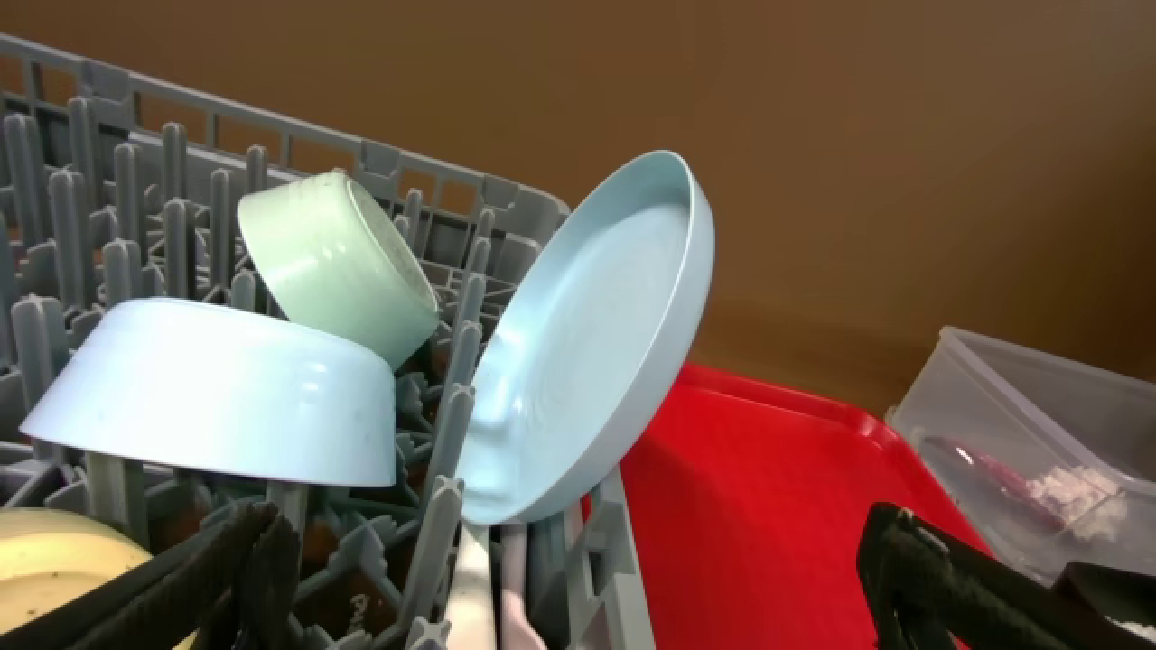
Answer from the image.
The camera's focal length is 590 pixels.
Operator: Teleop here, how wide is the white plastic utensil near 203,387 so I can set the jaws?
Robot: 4.9 cm
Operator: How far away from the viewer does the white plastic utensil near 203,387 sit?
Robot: 16.8 cm
